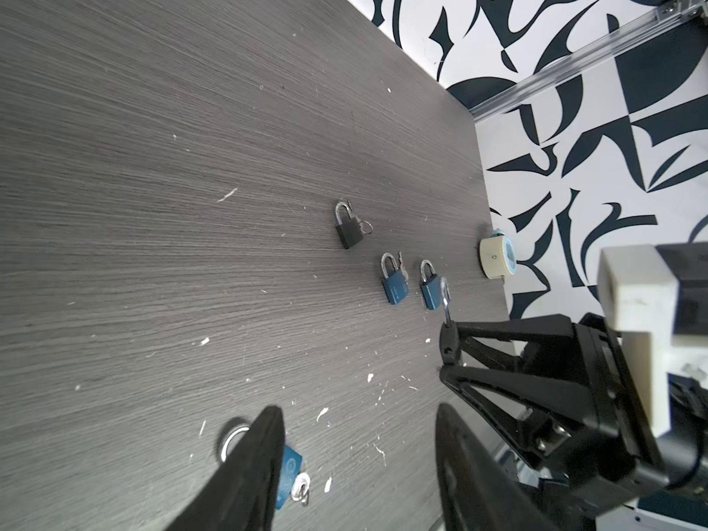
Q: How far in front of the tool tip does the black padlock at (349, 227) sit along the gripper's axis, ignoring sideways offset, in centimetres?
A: The axial distance from the jaws to the black padlock at (349, 227) is 27.0 centimetres.
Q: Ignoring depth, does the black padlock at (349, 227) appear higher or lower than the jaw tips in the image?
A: In the image, the black padlock at (349, 227) appears higher than the jaw tips.
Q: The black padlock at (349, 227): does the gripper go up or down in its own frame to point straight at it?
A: To aim directly at the black padlock at (349, 227), the end effector must shift, in its own frame, down.
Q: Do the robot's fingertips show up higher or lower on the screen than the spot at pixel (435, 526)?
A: The robot's fingertips are higher in the picture.
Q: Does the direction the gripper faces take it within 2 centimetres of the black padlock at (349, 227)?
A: no
